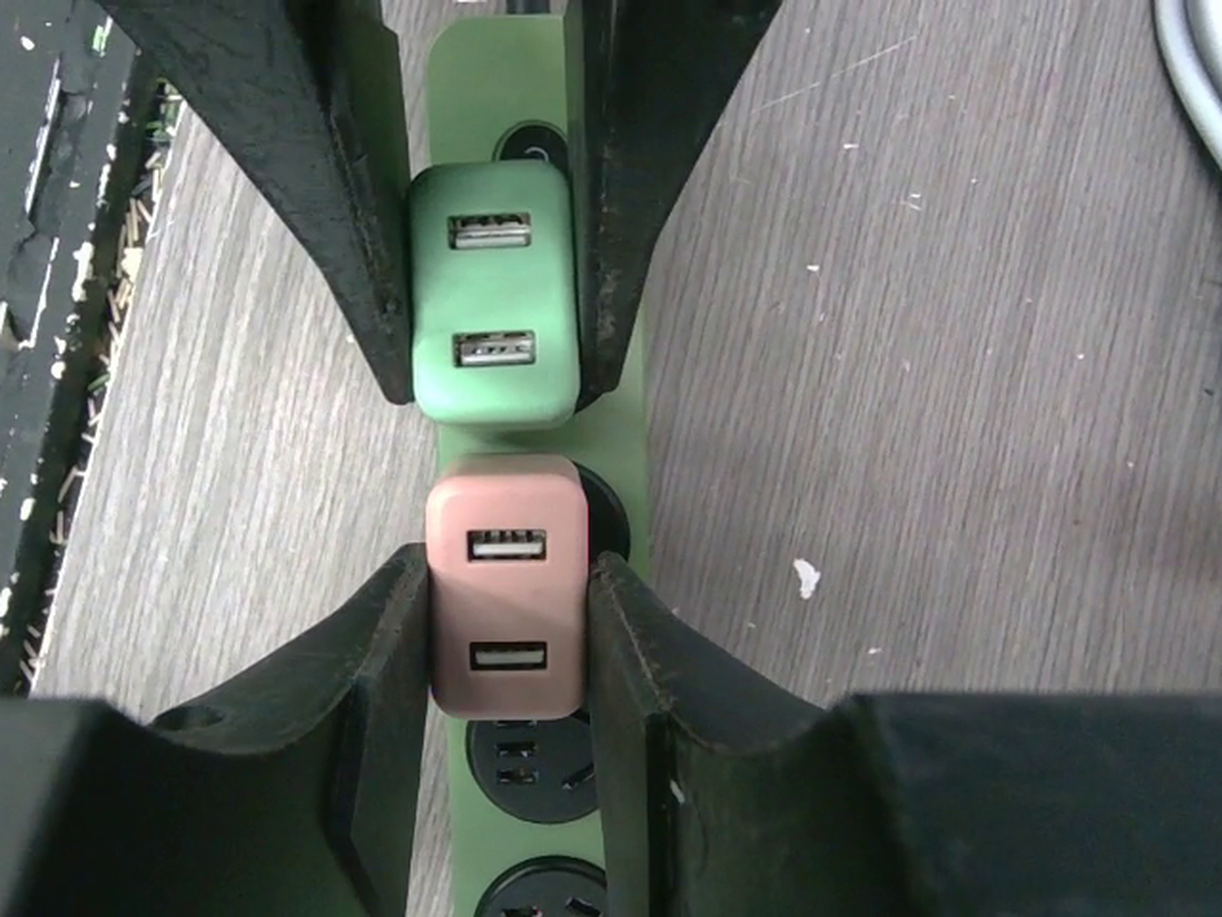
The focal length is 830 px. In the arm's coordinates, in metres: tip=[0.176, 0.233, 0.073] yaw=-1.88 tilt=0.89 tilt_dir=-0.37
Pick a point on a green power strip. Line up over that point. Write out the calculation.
Green power strip: at (495, 67)
Going straight down, the gripper lands at: (506, 568)
Gap right in the picture ≈ -0.002 m
Gap up in the picture ≈ 0.103 m
Picture right, in the arm's axes = (cos(yaw), sin(yaw)) = (cos(-1.88), sin(-1.88)) = (-0.304, -0.953)
Picture up, in the arm's axes = (-sin(yaw), cos(yaw)) = (0.953, -0.304)
Move = gap right × picture right + gap up × picture up = -0.002 × (-0.304, -0.953) + 0.103 × (0.953, -0.304) = (0.099, -0.029) m
Goal = tip + move = (0.176, 0.233) + (0.099, -0.029) = (0.275, 0.204) m
Distance to move = √(0.099² + (-0.029)²) = 0.103 m
Lined up before moving (within 0.02 m)? 0.103 ≥ 0.02, so no
